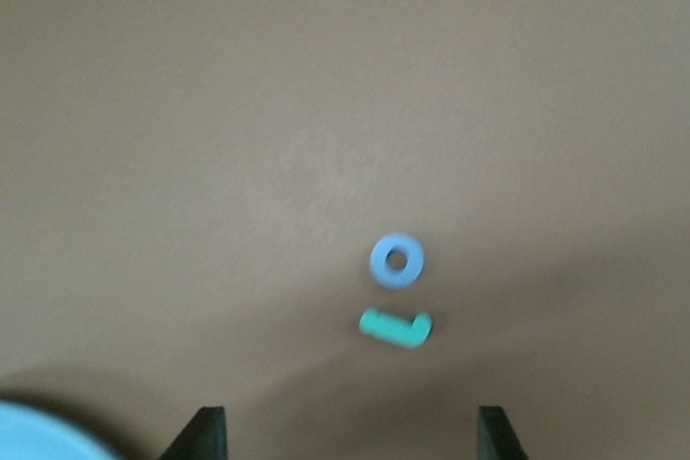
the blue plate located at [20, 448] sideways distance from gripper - Left 16.1 cm.
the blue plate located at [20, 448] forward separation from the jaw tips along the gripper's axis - 6.8 cm.
